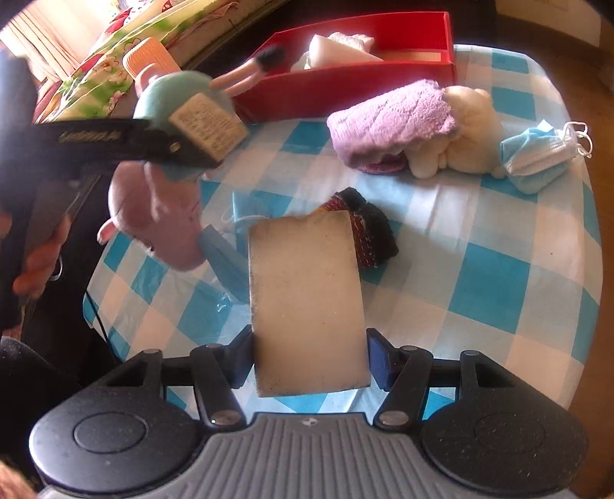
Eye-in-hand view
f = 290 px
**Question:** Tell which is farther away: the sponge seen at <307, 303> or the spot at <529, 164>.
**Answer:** The spot at <529, 164>.

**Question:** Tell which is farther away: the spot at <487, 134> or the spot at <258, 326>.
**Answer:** The spot at <487, 134>.

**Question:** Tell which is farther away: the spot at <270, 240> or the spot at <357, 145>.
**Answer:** The spot at <357, 145>.

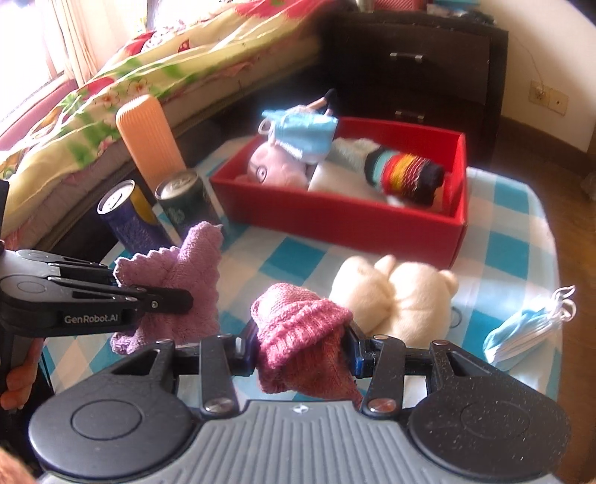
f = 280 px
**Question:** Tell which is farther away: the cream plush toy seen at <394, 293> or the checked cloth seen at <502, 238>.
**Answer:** The checked cloth.

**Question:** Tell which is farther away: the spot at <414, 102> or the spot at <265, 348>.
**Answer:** The spot at <414, 102>.

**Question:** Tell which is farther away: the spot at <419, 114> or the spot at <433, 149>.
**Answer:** The spot at <419, 114>.

